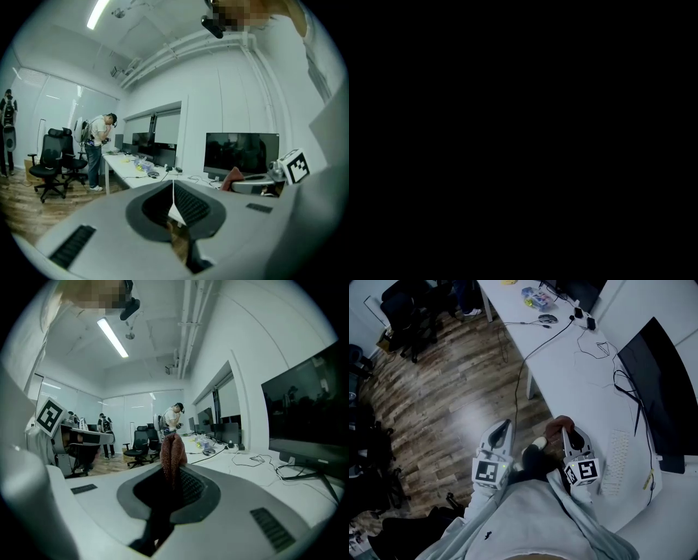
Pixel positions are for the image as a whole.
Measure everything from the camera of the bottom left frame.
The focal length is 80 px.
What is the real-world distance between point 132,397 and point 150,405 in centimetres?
82.4

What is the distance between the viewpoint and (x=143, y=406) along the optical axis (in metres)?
2.913

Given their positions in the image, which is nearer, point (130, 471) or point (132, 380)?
point (130, 471)

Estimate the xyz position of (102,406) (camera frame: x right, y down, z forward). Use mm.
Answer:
(-3047, -696, 2924)

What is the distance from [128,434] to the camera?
2860 millimetres

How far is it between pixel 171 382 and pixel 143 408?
1.404 metres

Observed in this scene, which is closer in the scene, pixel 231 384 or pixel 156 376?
pixel 231 384

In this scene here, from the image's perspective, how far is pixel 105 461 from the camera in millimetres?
2066

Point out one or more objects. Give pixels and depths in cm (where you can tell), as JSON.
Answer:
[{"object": "dark red cloth", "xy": [173, 454], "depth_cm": 9.3}, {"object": "black monitor", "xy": [311, 408]}]

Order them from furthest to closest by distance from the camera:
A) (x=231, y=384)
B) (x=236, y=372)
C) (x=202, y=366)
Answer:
(x=202, y=366)
(x=231, y=384)
(x=236, y=372)

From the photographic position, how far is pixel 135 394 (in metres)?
2.919

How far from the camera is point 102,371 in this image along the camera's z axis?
2683 millimetres

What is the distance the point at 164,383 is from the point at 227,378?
7.668ft

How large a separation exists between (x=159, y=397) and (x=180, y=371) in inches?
46.33

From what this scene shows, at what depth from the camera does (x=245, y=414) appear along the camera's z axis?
2.135 ft

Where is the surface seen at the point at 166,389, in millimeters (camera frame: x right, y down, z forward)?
(-228, -1221, 2931)

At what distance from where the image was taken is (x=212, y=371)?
122.1 cm

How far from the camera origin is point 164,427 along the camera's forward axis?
1.855m
